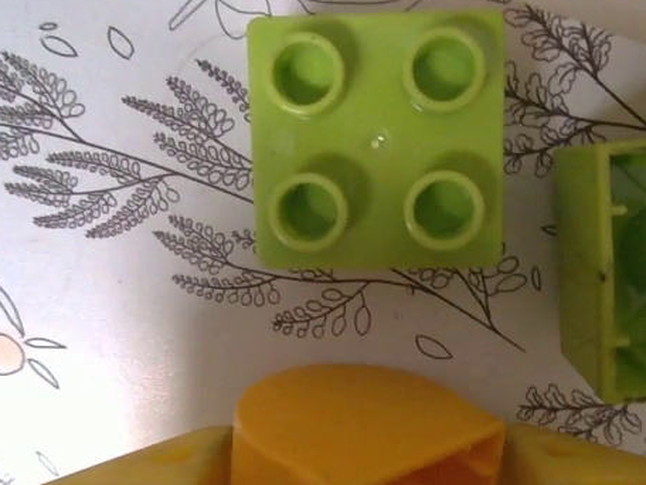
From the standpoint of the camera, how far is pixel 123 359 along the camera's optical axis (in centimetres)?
9.8

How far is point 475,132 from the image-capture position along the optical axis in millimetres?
65

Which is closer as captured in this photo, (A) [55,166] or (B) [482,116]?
(B) [482,116]

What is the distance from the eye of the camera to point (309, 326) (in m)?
0.093

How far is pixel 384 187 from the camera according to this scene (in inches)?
2.65

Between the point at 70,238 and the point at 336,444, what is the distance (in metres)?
0.058

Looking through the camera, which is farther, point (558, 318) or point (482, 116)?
point (558, 318)

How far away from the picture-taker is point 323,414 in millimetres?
76

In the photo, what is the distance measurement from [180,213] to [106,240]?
1.4cm

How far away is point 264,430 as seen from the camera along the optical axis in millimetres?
74

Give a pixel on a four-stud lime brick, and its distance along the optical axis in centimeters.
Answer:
(377, 135), 6.7 centimeters

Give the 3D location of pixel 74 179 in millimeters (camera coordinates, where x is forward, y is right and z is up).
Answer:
(94, -41, 10)

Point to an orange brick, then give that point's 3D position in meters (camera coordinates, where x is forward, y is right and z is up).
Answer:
(363, 465), at (0.064, 0.005, -0.026)

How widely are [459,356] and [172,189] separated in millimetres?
55

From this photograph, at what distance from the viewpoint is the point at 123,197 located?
0.308 ft

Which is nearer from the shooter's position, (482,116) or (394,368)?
(482,116)

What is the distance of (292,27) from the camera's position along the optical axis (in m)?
0.068

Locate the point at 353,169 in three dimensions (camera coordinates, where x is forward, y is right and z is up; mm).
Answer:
(68, 4, 9)

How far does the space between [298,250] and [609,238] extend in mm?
37
